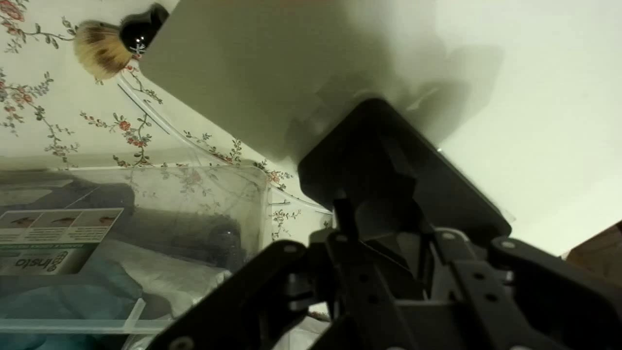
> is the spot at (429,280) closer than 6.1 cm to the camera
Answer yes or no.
No.
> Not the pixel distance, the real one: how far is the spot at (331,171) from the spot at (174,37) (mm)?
102 mm.
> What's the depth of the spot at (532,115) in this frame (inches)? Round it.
8 in.
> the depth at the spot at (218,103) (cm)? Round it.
19 cm.
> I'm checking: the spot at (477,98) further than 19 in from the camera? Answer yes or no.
No.
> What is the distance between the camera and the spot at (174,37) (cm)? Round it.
17 cm.
